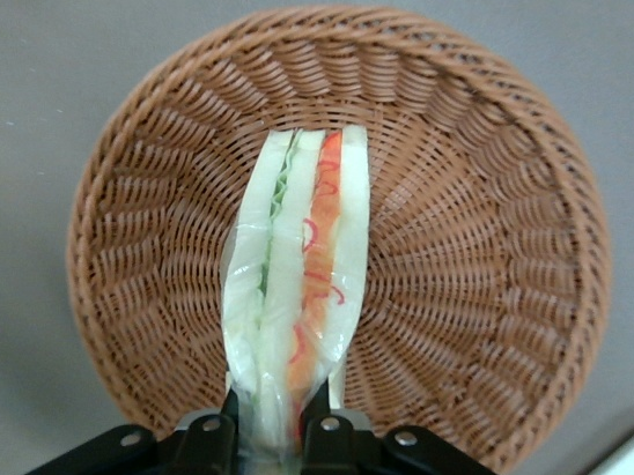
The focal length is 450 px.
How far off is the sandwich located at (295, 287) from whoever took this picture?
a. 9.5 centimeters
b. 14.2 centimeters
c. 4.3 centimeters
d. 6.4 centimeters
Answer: b.
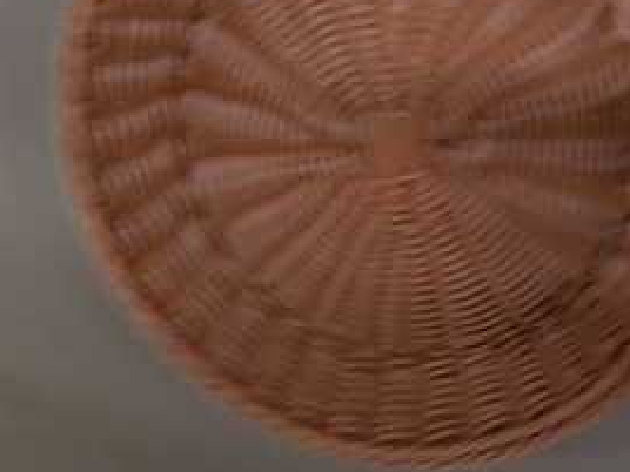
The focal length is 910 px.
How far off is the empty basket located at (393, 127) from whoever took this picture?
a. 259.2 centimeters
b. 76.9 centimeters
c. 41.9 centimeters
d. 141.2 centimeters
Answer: c.
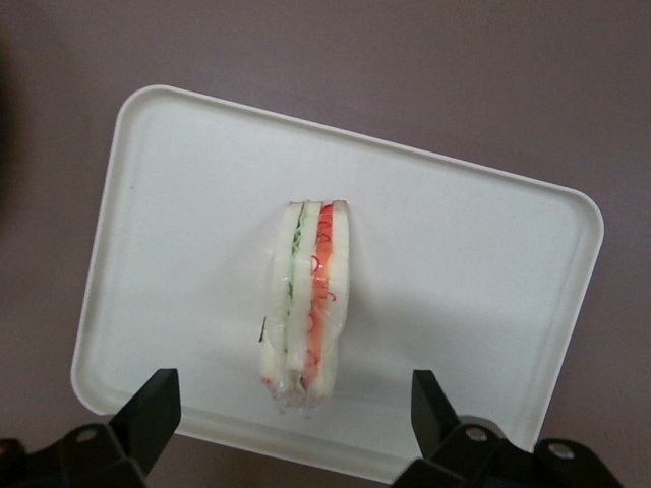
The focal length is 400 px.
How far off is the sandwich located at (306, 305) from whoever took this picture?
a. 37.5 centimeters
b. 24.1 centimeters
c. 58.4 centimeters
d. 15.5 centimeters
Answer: b.
